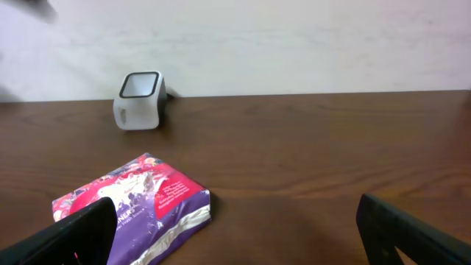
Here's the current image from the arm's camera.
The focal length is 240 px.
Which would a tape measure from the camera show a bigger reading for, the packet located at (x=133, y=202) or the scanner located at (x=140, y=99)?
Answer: the scanner
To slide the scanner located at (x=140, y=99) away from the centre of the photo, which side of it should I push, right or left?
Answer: right
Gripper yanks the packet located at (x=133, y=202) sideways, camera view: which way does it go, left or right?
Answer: right
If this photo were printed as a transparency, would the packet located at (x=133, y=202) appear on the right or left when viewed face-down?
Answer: right
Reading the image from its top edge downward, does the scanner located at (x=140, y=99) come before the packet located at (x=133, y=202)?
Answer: yes
